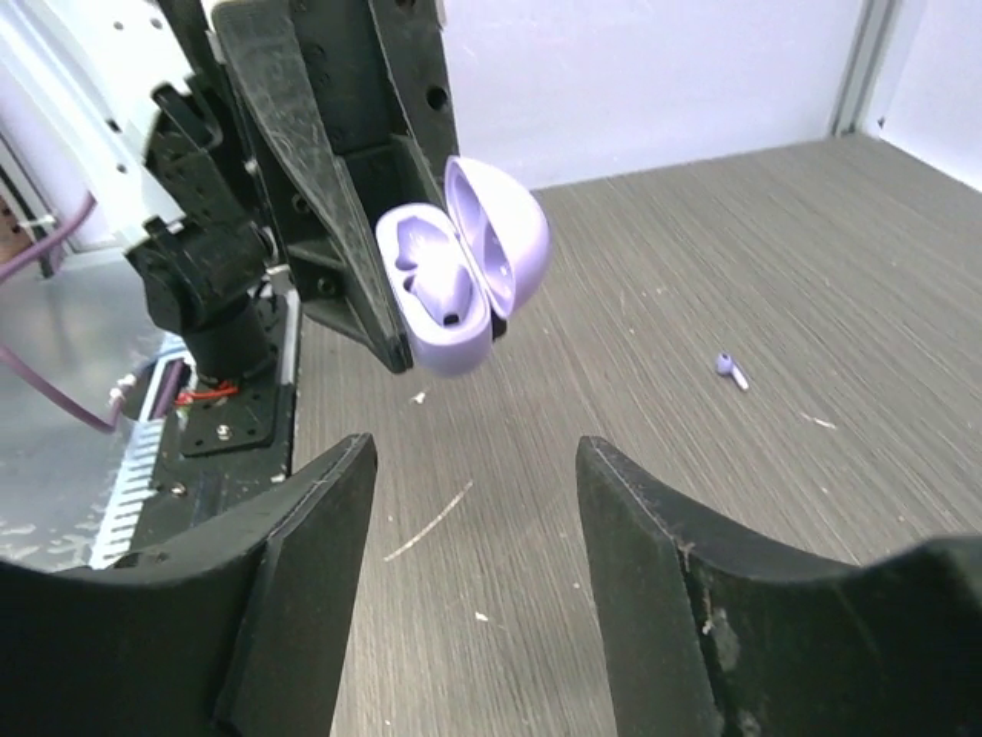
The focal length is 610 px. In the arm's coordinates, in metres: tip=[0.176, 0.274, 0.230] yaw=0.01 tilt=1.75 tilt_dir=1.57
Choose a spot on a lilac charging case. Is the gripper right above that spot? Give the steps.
Lilac charging case: pixel (468, 261)
Where the gripper would land: below the image
Offset right in the image ≈ 0.000 m
Offset up in the image ≈ 0.032 m
Image right, in the arm's axes = (cos(yaw), sin(yaw)) = (cos(0.01), sin(0.01)) = (1.000, 0.010)
Image up, in the arm's axes = (-sin(yaw), cos(yaw)) = (-0.010, 1.000)
Move = offset right · image right + offset up · image up = 0.000 · (1.000, 0.010) + 0.032 · (-0.010, 1.000) = (0.000, 0.032) m
Goal = tip + move = (0.176, 0.274) + (0.000, 0.032) = (0.176, 0.306) m
Length of the move = √(0.000² + 0.032²) = 0.032 m
Lined up (within 0.02 m)? 0.032 ≥ 0.02, so no
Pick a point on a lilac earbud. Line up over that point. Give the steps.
Lilac earbud: pixel (728, 367)
Where the gripper would land: below the image
Offset right in the image ≈ 0.176 m
Offset up in the image ≈ 0.251 m
Image right, in the arm's axes = (cos(yaw), sin(yaw)) = (cos(0.01), sin(0.01)) = (1.000, 0.010)
Image up, in the arm's axes = (-sin(yaw), cos(yaw)) = (-0.010, 1.000)
Move = offset right · image right + offset up · image up = 0.176 · (1.000, 0.010) + 0.251 · (-0.010, 1.000) = (0.173, 0.253) m
Goal = tip + move = (0.176, 0.274) + (0.173, 0.253) = (0.349, 0.527) m
Length of the move = √(0.173² + 0.253²) = 0.306 m
Lined up before the move (within 0.02 m)? 0.306 ≥ 0.02, so no
